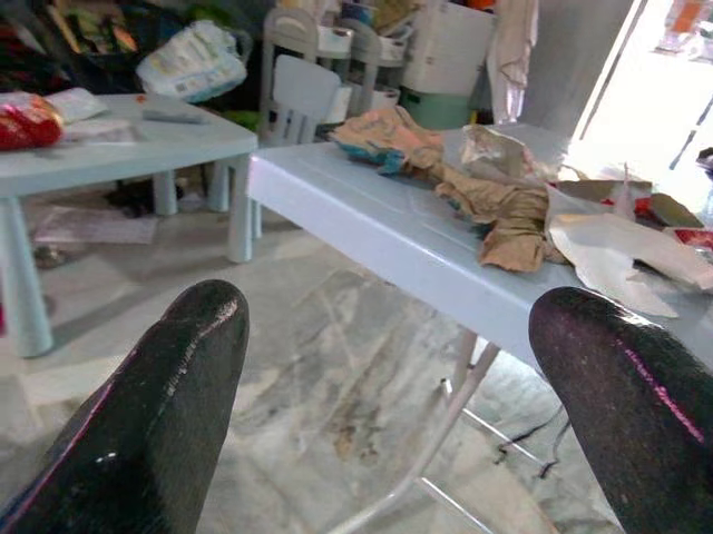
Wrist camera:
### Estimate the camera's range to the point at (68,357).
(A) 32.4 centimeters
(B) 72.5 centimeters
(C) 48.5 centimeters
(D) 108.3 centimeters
(D)

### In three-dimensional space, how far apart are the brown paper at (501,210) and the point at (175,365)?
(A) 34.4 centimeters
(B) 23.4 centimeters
(A)

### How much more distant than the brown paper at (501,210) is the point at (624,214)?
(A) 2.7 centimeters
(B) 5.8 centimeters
(B)

